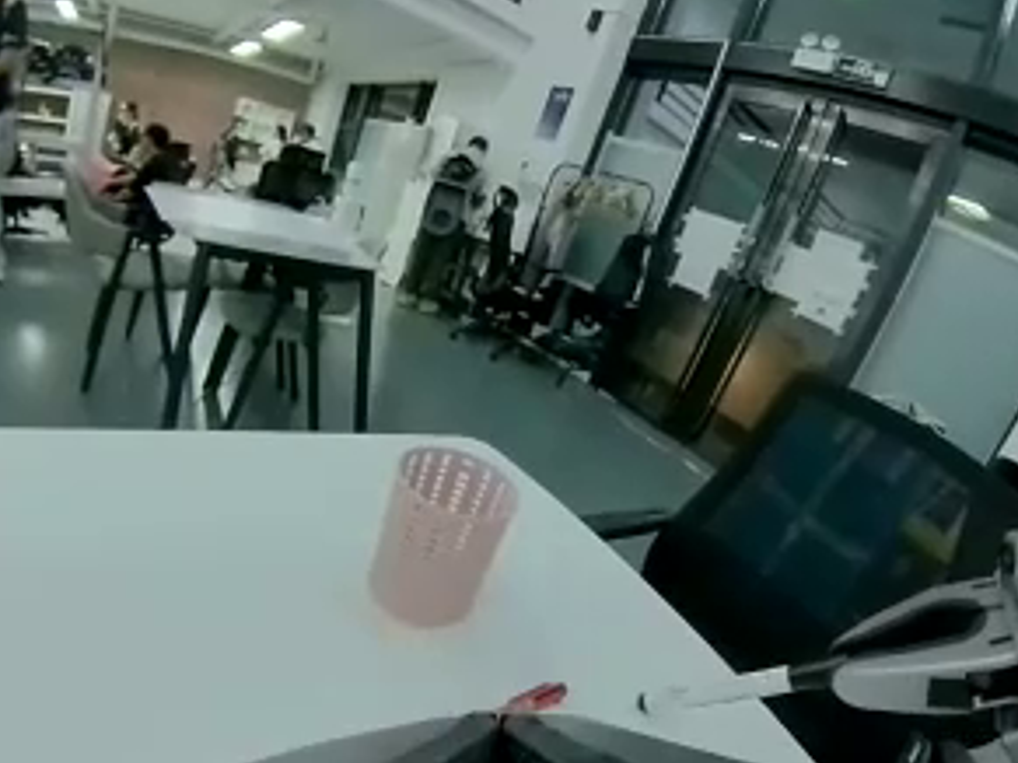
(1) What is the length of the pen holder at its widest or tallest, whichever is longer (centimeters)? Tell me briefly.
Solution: At its longest, the pen holder measures roughly 12.8 cm.
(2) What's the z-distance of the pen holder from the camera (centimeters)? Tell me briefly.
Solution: The pen holder lies at roughly 34.9 cm from the camera.
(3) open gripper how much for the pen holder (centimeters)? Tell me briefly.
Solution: A grasp on the pen holder requires a jaw opening of about 8.0 cm.
